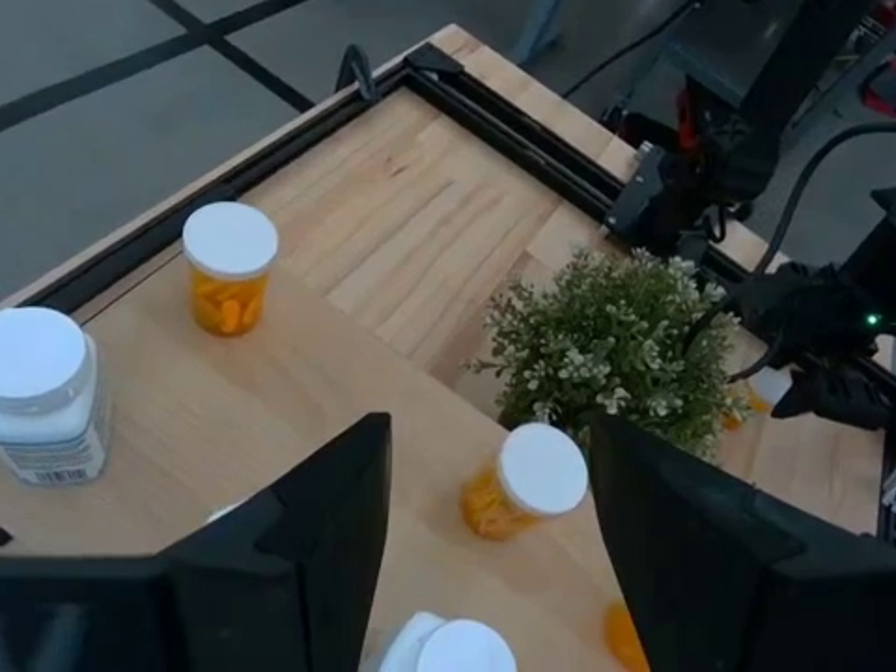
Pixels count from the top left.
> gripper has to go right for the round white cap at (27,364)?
no
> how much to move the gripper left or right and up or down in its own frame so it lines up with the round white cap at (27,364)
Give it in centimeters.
16.4cm left, 2.8cm down
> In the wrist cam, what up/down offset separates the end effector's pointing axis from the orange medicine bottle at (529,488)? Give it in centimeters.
10.6cm down
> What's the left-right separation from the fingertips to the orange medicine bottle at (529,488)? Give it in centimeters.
2.9cm right
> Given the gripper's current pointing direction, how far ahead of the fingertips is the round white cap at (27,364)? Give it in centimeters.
10.7cm
